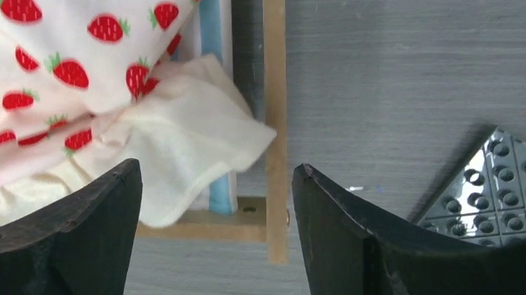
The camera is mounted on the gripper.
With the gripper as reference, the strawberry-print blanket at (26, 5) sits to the left.
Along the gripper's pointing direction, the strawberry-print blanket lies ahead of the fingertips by 81 mm.
